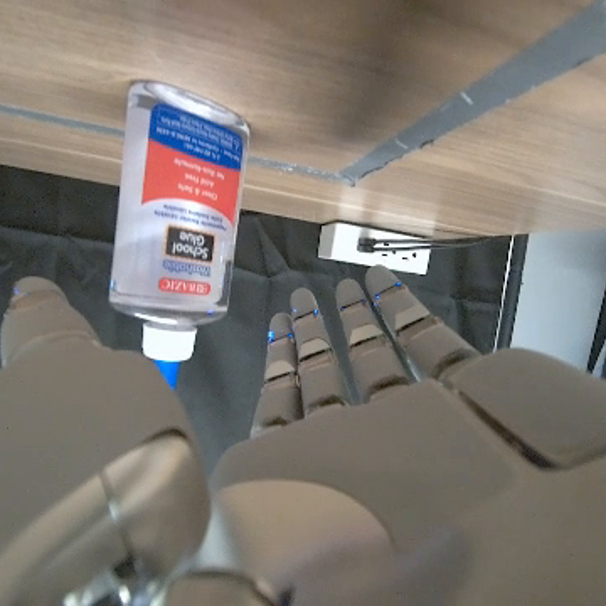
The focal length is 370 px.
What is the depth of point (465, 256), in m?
0.56
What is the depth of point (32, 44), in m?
0.15
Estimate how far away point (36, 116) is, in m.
0.25
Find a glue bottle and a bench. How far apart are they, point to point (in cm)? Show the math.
Glue bottle: at (179, 212), depth ≈ 17.5 cm
Bench: at (450, 101), depth ≈ 14.2 cm
Difference in the image plane ≈ 11.5 cm
Depth difference = 17.5 - 14.2 = 3.3 cm
Distance = √(difference in the image plane² + depth difference²) = √(11.5² + 3.3²) = 12.0 cm
